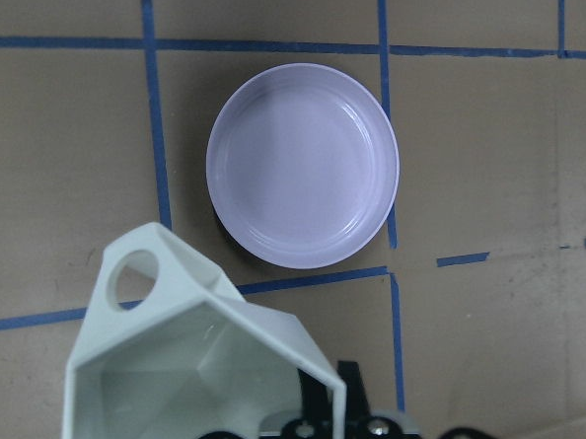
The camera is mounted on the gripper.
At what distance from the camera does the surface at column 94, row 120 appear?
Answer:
41.2 centimeters
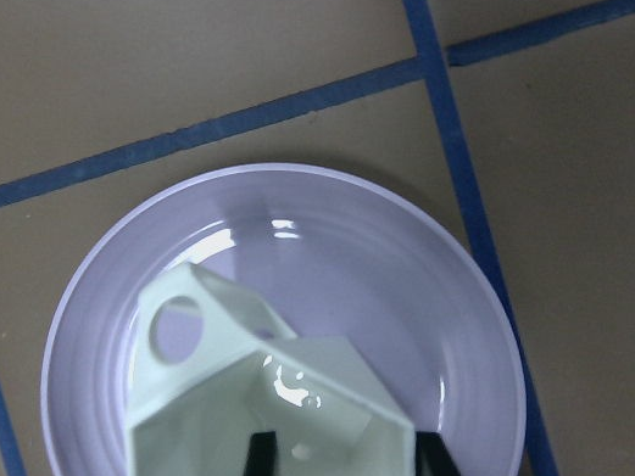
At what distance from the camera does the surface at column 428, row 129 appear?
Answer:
24.4 centimeters
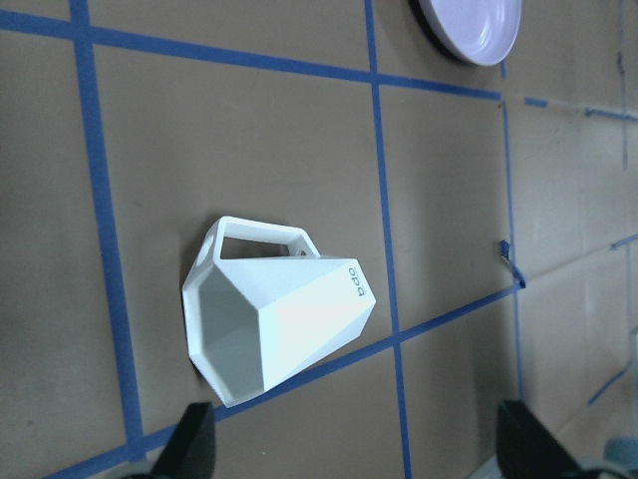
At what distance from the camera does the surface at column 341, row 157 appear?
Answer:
38.2 centimeters
